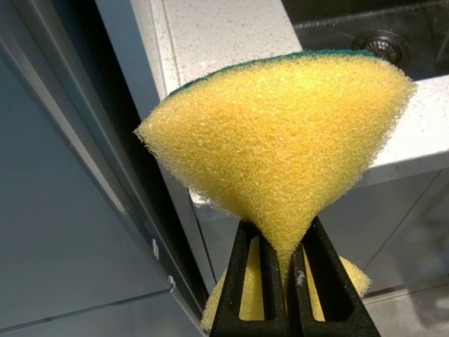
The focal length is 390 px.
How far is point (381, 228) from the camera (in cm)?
59.8
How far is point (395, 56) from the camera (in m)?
0.778
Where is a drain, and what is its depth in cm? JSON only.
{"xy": [381, 43], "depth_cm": 79.9}
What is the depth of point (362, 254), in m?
0.697
